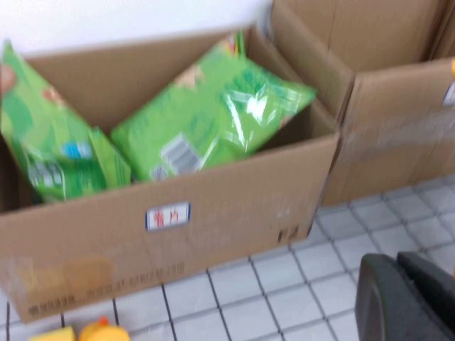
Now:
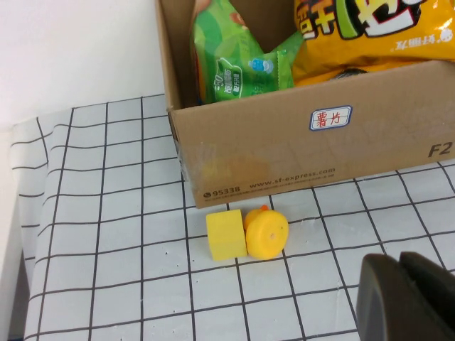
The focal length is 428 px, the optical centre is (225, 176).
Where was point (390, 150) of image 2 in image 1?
[239, 240]
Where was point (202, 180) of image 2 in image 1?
[21, 294]
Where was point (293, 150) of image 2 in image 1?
[132, 251]
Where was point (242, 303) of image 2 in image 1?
out of view
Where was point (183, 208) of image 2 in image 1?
[5, 327]
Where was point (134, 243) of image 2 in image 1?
out of view
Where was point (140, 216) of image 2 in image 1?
out of view
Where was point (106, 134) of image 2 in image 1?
out of view
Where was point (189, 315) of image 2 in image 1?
out of view
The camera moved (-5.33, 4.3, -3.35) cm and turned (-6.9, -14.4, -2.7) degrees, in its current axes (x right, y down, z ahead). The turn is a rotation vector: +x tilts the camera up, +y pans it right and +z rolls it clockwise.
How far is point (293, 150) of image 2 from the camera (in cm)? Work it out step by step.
Same point in image 1: (132, 251)
Lens distortion: small
Without the rotation = (132, 251) rotated by (6.9, 14.4, 2.7) degrees = (239, 196)
Shift in x = 239 − 293 = -54 px
Pixels from centre = 239 − 225 = 14 px
Depth = (focal length × move right − pixels from centre × move ahead) / shift = (428 × (-5.33) − 14 × (-3.35)) / (-54) = (-2281.24 − (-46.9)) / (-54) = -2234.34 / (-54) = 41.4 cm
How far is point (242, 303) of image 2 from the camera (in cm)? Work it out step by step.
Same point in image 1: out of view, so can't triangulate
Depth by eye ≈ 40.8 cm
